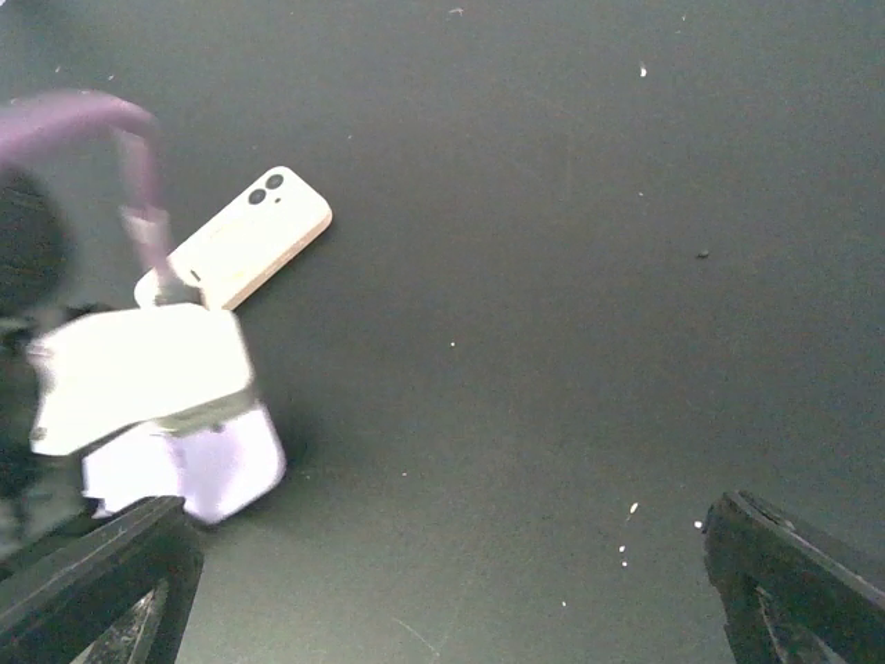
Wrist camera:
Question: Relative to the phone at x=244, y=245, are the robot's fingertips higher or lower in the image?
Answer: lower

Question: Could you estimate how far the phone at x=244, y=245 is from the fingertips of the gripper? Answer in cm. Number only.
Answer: 34.6

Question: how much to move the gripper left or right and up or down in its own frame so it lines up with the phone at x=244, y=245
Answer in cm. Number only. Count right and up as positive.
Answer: -14.9, -4.3

